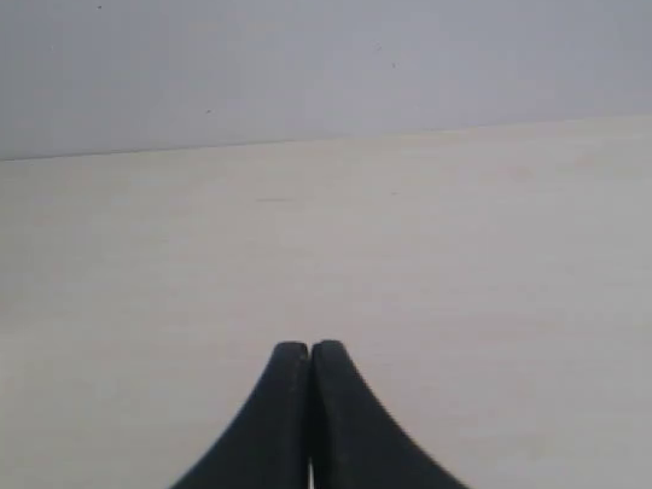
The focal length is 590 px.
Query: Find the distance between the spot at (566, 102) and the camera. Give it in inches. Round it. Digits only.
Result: 27
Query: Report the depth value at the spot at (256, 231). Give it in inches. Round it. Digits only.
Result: 21
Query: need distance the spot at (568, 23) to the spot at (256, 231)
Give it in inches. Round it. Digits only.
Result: 16
